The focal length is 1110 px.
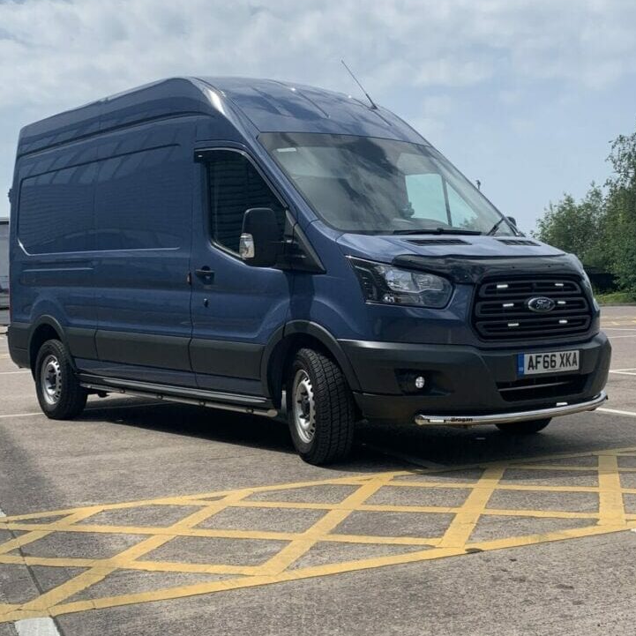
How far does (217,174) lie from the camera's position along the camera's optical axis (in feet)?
26.8

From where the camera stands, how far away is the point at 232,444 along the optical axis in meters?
8.61

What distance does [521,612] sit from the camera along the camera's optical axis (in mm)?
4129

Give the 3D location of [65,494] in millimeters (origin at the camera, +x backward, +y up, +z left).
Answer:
(-6791, -1075, 1537)

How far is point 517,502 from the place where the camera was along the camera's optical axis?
6.01 m

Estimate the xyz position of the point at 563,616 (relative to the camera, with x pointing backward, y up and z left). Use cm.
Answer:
(-407, -109, -90)

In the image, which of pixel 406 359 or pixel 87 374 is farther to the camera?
pixel 87 374

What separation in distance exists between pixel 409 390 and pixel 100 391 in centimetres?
420

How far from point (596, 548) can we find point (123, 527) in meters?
2.42

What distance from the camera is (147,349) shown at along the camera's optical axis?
354 inches

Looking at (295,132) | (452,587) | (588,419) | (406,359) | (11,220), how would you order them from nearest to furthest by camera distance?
1. (452,587)
2. (406,359)
3. (295,132)
4. (588,419)
5. (11,220)

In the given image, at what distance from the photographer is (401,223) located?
744 centimetres

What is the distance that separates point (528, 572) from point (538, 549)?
14.8 inches

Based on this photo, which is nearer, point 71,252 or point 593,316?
point 593,316

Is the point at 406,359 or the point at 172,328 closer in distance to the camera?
the point at 406,359

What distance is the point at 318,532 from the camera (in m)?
5.51

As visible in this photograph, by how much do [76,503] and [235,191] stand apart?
2.61 meters

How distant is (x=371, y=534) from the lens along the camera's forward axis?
542 cm

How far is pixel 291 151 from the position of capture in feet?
25.3

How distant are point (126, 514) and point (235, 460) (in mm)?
1722

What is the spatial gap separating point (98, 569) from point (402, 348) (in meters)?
2.45

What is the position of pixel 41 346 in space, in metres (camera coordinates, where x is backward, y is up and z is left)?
(-11.09, -0.28, 2.76)

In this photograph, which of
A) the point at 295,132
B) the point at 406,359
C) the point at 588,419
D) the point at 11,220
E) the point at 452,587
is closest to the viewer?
the point at 452,587
